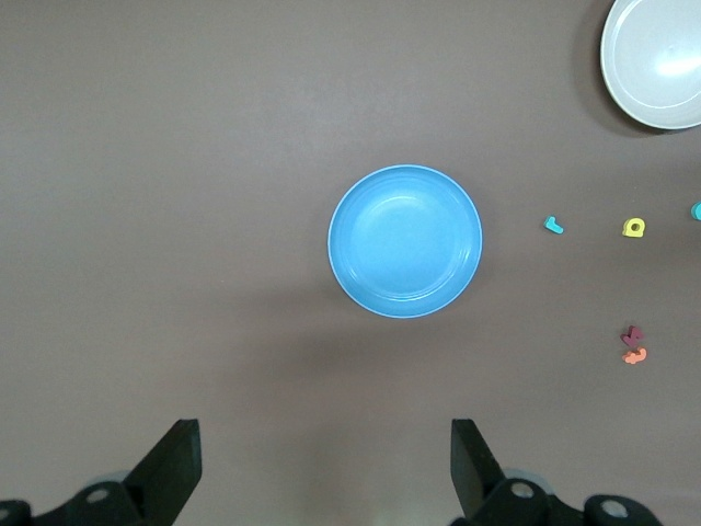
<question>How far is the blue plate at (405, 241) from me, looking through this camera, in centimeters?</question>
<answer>55.9cm.</answer>
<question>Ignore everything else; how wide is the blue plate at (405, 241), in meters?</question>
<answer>0.198m.</answer>
